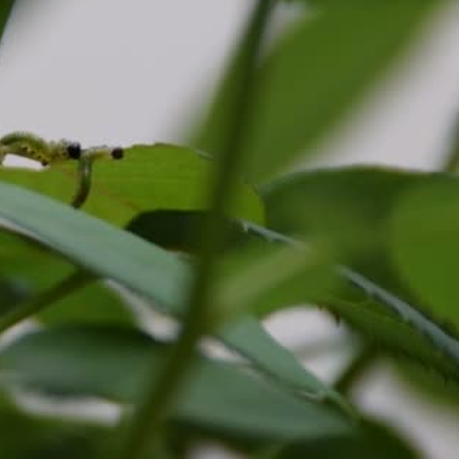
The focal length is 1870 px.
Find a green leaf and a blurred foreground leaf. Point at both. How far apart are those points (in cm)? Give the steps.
Green leaf: pixel (97, 249), depth ≈ 20.6 cm
Blurred foreground leaf: pixel (133, 368), depth ≈ 19.7 cm
Difference in the image plane ≈ 1.3 cm
Depth difference = 20.6 − 19.7 = 0.9 cm
Straight-line distance = √(difference in the image plane² + depth difference²) = √(1.3² + 0.9²) = 1.6 cm
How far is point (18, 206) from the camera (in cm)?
21.3
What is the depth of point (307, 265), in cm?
17.9
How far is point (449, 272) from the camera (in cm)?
21.4
